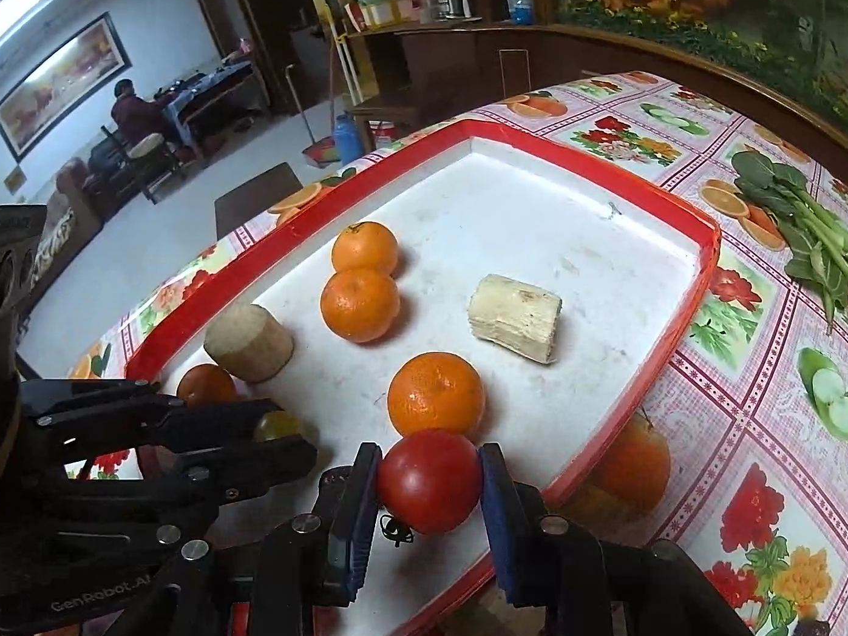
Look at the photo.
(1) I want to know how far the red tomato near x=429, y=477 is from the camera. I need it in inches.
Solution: approx. 3.9 in
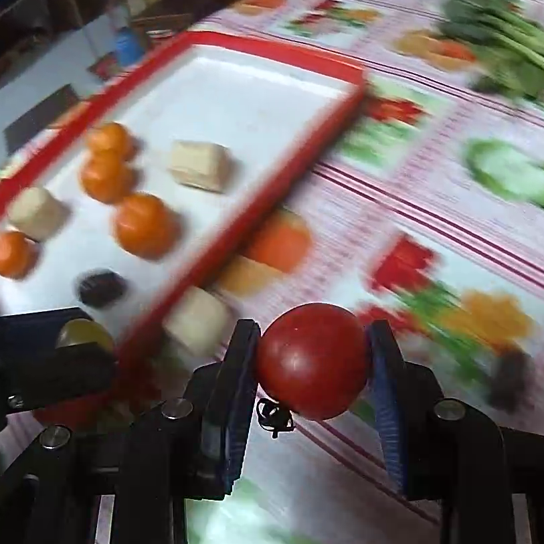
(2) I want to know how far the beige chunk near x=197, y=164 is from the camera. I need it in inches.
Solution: approx. 9.4 in
